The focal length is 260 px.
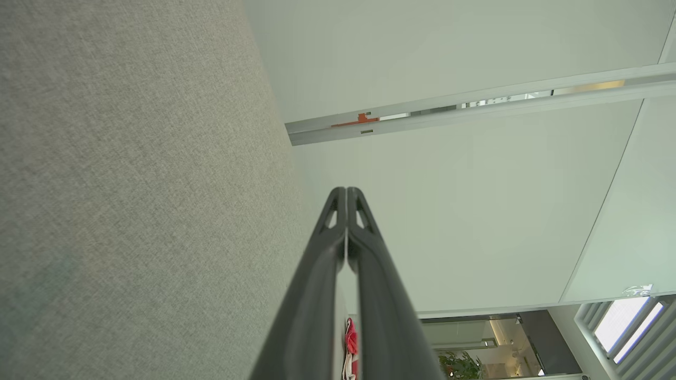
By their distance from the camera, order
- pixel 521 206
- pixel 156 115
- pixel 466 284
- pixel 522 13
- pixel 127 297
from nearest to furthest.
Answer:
pixel 127 297 → pixel 156 115 → pixel 522 13 → pixel 521 206 → pixel 466 284

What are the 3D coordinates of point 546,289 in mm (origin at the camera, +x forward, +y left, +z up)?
(1035, -866, -450)

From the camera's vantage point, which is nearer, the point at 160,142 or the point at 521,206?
the point at 160,142

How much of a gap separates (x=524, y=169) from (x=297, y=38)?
29.21 inches

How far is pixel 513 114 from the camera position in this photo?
678mm

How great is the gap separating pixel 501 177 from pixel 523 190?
0.303 ft

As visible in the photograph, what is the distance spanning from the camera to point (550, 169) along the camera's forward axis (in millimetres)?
752

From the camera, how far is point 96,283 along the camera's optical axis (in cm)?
12.9

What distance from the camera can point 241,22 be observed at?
31.8cm

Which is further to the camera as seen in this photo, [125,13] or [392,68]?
[392,68]

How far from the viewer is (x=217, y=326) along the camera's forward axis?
0.21 meters

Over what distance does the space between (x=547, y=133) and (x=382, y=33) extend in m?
0.53

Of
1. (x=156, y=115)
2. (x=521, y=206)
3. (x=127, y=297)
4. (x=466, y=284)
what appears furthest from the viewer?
(x=466, y=284)

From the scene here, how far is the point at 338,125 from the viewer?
2.412 ft

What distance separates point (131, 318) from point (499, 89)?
0.80 metres

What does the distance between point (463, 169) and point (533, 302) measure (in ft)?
2.60

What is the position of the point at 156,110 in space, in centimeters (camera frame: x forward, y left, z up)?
(17.4, 12.5, 4.9)

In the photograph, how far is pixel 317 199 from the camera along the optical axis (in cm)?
87.6

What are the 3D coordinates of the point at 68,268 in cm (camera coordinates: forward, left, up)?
(11.8, 13.1, -4.3)

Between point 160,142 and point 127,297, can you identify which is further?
point 160,142

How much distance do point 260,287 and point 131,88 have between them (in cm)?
21.2

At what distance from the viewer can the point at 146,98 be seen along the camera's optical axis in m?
0.17

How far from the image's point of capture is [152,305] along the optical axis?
0.16 meters
